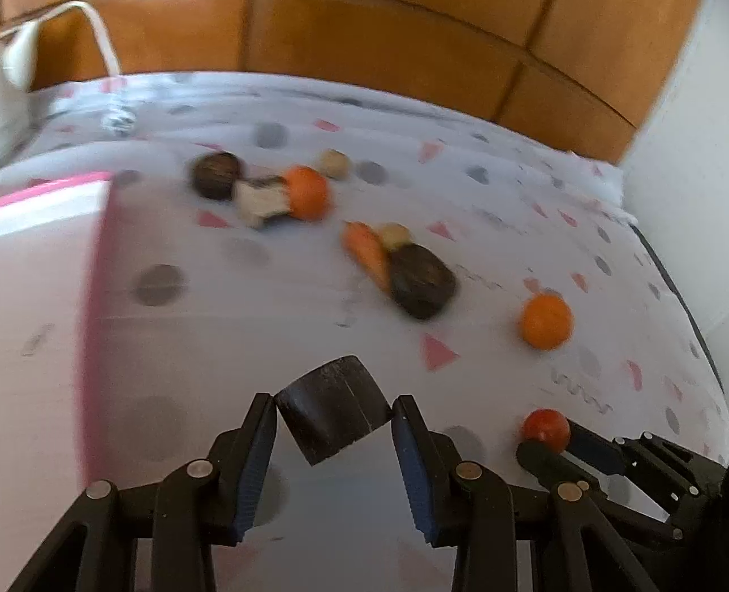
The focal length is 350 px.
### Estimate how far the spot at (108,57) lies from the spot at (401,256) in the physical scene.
13 inches

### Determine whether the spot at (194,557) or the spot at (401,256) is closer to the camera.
the spot at (194,557)

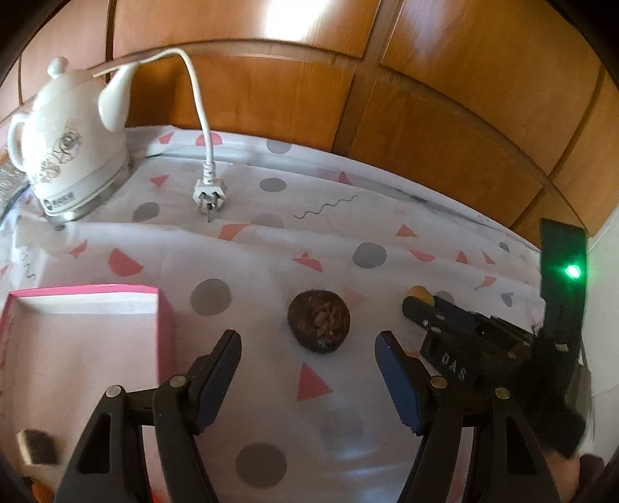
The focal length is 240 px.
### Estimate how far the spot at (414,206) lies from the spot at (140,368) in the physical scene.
14 inches

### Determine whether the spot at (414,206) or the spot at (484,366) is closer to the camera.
the spot at (484,366)

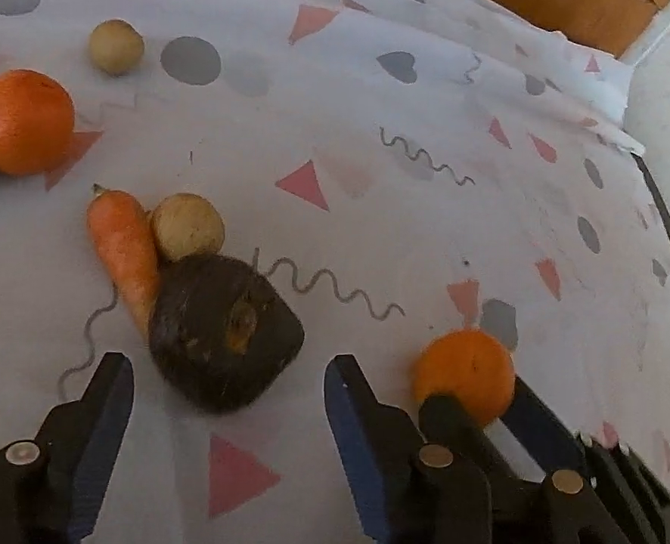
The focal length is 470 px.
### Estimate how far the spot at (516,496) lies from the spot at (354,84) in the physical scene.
9 inches

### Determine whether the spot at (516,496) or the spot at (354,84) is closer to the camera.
the spot at (516,496)

